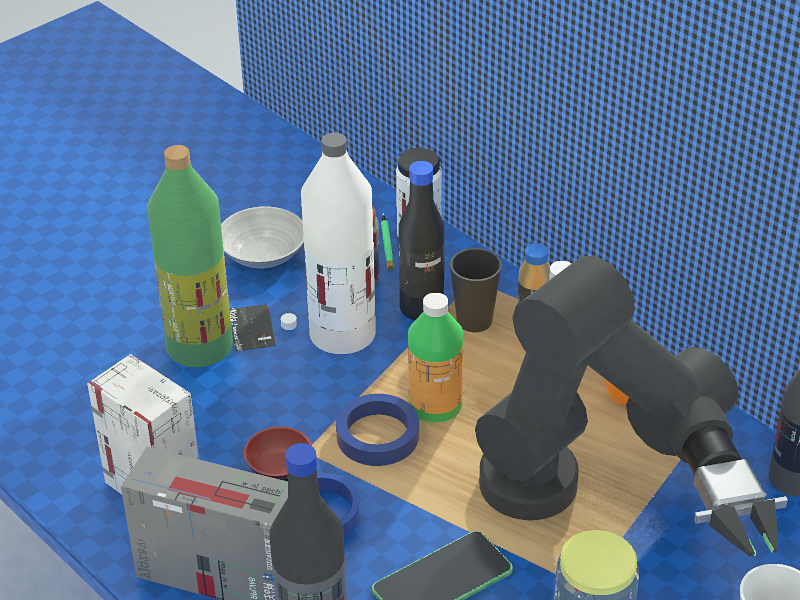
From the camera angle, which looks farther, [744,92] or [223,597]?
[744,92]

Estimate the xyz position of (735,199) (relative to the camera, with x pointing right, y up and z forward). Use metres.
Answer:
(0.477, 0.143, 2.397)

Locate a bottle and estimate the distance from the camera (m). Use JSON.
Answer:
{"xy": [339, 251], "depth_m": 2.098}

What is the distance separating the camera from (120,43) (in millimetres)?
2798

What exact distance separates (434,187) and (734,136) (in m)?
0.424

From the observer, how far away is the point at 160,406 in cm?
190.1

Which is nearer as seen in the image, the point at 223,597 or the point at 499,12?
the point at 223,597

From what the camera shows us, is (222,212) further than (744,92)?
Yes

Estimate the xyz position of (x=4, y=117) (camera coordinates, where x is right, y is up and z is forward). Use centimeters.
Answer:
(-61.8, 28.5, 263.7)

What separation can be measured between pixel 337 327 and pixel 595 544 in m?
0.520

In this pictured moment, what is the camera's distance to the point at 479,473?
201.5 cm

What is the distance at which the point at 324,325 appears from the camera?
2185mm

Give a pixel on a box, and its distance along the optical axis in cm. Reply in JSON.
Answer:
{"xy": [139, 417], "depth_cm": 188.8}

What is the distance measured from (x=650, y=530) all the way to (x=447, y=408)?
29.9 cm

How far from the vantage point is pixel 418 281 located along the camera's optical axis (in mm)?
2214

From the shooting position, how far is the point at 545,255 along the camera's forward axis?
2170mm

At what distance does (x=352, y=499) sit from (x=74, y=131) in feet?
2.979

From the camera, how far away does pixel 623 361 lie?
182.9 centimetres

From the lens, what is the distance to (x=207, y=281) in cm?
211.0
